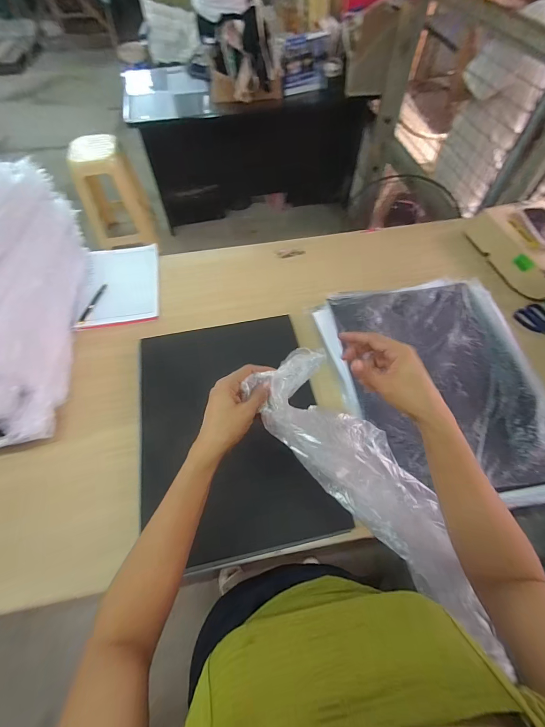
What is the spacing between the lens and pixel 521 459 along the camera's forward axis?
0.633 metres

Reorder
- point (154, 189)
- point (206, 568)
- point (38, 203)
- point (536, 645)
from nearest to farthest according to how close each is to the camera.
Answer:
point (536, 645)
point (206, 568)
point (38, 203)
point (154, 189)

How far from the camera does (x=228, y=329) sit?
869 mm

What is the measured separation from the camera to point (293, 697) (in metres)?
0.205

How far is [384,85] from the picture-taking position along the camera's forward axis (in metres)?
1.912

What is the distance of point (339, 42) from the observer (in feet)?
6.327

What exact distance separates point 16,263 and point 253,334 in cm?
53.1

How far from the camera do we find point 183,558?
35.4 centimetres

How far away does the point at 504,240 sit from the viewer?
96.0cm

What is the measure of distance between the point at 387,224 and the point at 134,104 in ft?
6.647

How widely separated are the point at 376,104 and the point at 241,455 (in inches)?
103.93

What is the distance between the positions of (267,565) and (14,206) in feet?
2.874

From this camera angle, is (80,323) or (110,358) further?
(80,323)

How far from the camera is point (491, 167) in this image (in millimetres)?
1287

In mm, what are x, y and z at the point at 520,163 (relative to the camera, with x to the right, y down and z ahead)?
(819, -660, 1052)

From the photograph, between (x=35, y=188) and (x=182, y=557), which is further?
(x=35, y=188)

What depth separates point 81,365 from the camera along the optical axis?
0.764m

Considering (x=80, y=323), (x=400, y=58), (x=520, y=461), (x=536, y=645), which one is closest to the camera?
(x=536, y=645)

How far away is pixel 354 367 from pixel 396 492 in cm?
18.1

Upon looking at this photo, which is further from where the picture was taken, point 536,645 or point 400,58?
point 400,58

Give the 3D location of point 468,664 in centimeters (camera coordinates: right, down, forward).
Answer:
(12.9, 19.8, 21.0)

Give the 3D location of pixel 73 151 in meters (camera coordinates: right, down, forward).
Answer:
(-1.288, -1.370, 2.062)

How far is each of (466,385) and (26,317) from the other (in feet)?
3.130
